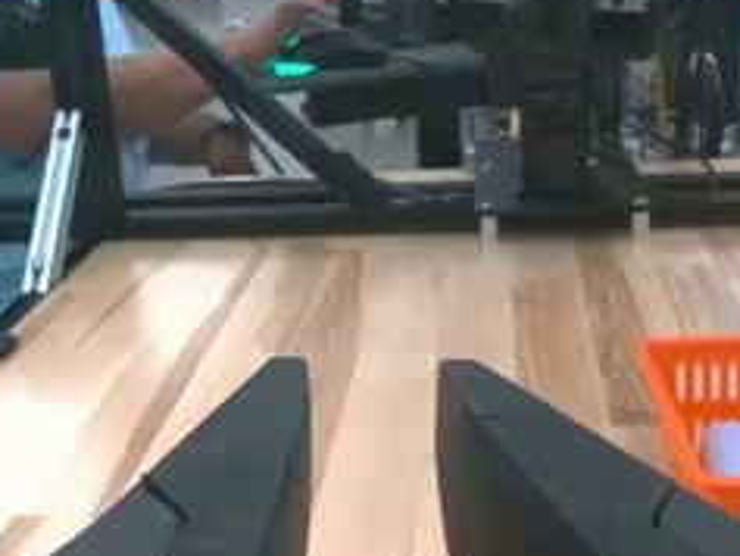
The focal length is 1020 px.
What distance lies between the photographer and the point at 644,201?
0.746 metres

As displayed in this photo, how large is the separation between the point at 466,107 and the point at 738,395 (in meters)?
0.723

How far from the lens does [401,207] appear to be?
783 millimetres

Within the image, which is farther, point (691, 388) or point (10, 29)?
point (10, 29)

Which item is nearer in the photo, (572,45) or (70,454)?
(70,454)

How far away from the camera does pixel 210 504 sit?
0.072m

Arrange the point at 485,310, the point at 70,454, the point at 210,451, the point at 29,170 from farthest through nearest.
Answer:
the point at 29,170, the point at 485,310, the point at 70,454, the point at 210,451

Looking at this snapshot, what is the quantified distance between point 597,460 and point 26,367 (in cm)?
55.9

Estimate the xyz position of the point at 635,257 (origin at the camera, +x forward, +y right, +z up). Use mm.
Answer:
(710, 179, 15)

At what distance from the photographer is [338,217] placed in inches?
31.22

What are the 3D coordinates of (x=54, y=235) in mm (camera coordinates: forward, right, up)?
(734, -234, 31)

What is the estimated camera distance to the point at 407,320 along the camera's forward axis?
0.628 meters

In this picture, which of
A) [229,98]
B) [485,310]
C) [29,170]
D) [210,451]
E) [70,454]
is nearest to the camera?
[210,451]

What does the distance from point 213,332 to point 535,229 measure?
27.1cm

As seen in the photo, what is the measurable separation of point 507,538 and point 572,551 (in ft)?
0.047

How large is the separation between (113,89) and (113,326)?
0.240m

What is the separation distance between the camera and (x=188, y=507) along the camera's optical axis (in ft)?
0.233

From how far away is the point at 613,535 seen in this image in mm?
70

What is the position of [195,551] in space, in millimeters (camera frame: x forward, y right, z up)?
(65, -11, -17)

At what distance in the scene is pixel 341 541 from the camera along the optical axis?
16.61 inches

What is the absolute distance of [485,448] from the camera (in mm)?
90

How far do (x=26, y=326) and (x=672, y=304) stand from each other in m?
0.410

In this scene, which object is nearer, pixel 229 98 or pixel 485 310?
pixel 485 310
